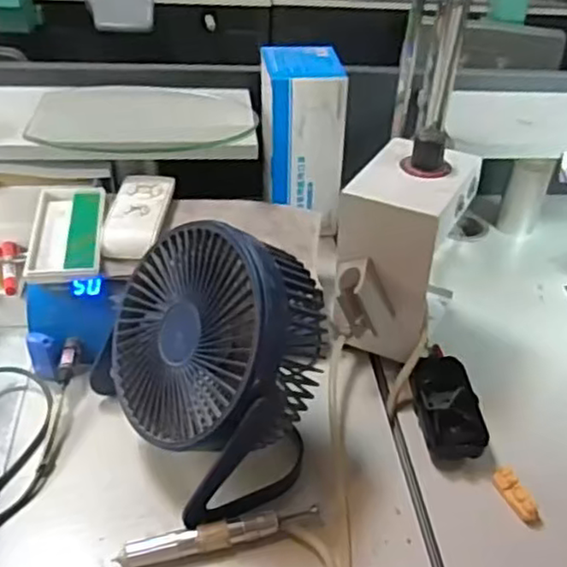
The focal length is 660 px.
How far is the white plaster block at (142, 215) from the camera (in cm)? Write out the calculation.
Edges: (150, 176), (120, 263)
Real span ≈ 8.9 cm
Span in pixels = √((150 - 120)² + (263 - 176)²) = 92 px
Depth = focal length × real span / span in pixels = 660 × 8.9 / 92 = 63.8 cm
